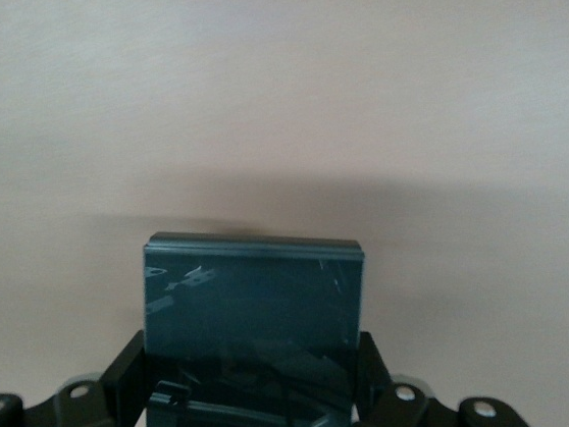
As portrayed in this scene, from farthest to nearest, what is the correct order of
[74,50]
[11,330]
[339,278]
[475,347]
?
1. [475,347]
2. [11,330]
3. [74,50]
4. [339,278]

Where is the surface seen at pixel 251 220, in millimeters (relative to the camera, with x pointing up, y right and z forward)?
(-3, -16, 188)

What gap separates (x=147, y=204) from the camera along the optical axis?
182mm

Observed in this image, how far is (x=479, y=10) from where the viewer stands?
0.17 meters

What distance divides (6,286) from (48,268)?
2.2 cm

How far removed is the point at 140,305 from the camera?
192 millimetres

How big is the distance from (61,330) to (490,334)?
0.22 meters

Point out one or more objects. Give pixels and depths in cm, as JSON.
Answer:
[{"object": "black phone", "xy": [254, 294], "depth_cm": 12.5}]

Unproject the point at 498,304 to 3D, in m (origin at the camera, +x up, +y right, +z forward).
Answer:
(-0.048, 0.113, 0.208)

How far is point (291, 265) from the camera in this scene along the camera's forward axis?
12.4cm

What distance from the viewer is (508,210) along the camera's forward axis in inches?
7.77

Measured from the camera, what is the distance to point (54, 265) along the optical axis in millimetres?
184

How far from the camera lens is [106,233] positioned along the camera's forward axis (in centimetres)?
18.3

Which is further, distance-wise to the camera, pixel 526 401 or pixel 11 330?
pixel 526 401

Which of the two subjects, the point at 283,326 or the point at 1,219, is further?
the point at 1,219

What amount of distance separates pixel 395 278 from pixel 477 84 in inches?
3.99

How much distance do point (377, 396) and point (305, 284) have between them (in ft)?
0.13

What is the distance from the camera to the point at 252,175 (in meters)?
0.18
